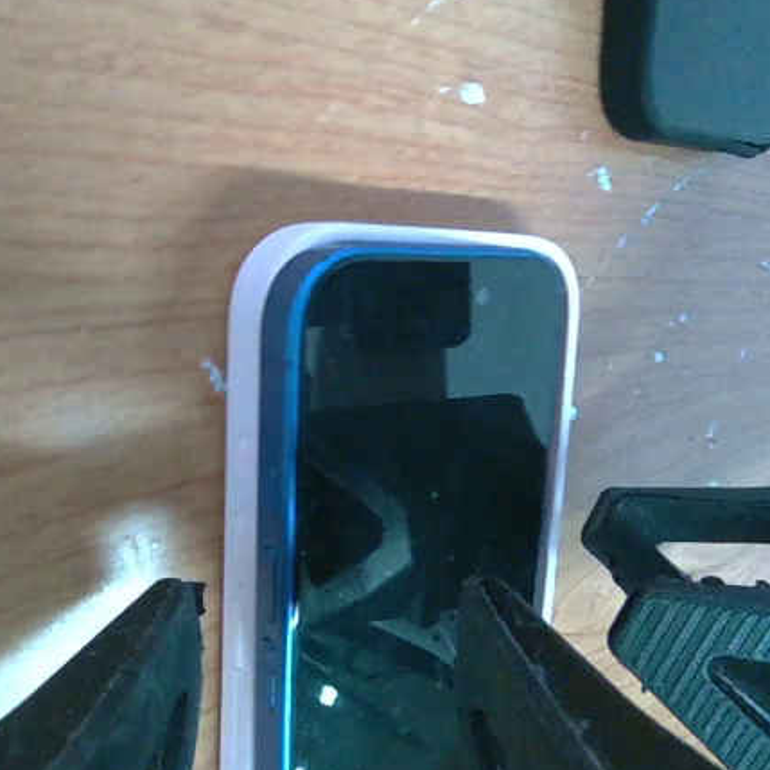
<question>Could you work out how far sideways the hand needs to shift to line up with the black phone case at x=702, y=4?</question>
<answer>8.3 cm to the right</answer>
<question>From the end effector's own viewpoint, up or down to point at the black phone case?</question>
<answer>up</answer>
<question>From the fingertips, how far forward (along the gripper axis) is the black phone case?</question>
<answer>10.3 cm</answer>
